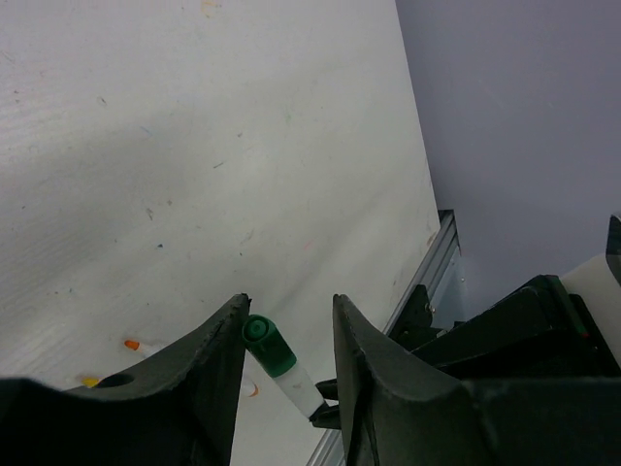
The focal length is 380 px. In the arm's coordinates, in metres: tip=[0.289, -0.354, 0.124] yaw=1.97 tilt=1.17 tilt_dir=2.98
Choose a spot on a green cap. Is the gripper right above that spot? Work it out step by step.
Green cap: pixel (264, 342)
Spot straight below the gripper: (142, 283)
Offset right in the image ≈ -0.018 m (as if seen from straight overhead; perspective puts the point's pixel right of the landing spot)
Offset up in the image ≈ -0.013 m
Image right, in the arm's axes = (cos(yaw), sin(yaw)) = (cos(1.97), sin(1.97)) = (-0.389, 0.921)
Image up, in the arm's axes = (-sin(yaw), cos(yaw)) = (-0.921, -0.389)
Move = offset right × image right + offset up × image up = -0.018 × (-0.389, 0.921) + (-0.013) × (-0.921, -0.389) = (0.019, -0.012) m
Target = tip + move = (0.289, -0.354) + (0.019, -0.012) = (0.308, -0.366) m
Length of the move = √(0.019² + (-0.012)²) = 0.022 m
Lined up (within 0.02 m)? 0.022 ≥ 0.02, so no
